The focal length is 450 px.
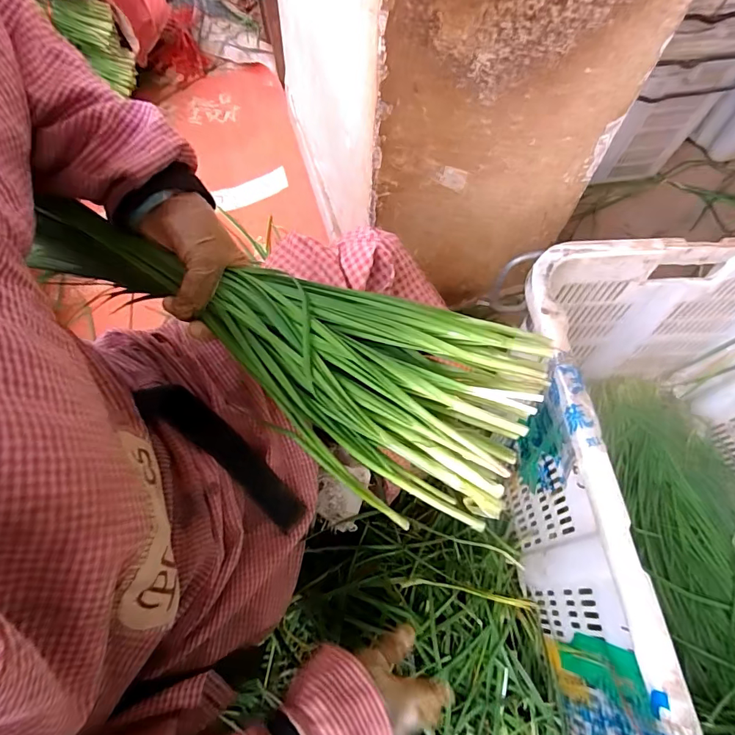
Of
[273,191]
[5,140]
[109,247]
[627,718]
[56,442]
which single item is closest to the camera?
[56,442]

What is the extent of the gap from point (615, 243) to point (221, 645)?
59.5cm

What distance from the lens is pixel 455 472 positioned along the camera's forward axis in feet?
1.07

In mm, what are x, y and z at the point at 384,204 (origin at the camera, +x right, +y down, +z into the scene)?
(23, -223, 614)

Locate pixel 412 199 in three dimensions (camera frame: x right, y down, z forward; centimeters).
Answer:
(6.2, -23.3, 62.4)

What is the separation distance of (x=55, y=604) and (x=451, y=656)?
1.651 feet

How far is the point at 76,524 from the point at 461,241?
678 mm

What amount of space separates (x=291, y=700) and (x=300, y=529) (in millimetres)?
150

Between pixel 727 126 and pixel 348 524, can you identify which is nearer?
pixel 348 524

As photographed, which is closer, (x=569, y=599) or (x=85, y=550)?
(x=85, y=550)

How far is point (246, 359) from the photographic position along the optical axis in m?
0.35

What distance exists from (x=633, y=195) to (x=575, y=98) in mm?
676

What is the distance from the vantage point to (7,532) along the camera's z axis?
18.6 cm

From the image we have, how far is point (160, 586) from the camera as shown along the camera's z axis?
0.28 m

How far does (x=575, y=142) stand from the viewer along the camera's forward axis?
0.65 meters

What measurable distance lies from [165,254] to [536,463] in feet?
1.57

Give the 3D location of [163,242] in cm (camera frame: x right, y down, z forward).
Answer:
(-15.5, -9.5, 34.2)

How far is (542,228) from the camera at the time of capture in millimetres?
804

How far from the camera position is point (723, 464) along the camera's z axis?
0.77 meters

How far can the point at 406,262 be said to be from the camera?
48.4 cm

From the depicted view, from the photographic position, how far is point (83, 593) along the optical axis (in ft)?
0.69

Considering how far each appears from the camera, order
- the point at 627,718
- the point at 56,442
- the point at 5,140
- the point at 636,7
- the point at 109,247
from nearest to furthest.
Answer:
the point at 56,442, the point at 5,140, the point at 109,247, the point at 627,718, the point at 636,7

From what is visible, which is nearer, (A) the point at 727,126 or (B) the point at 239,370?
(B) the point at 239,370
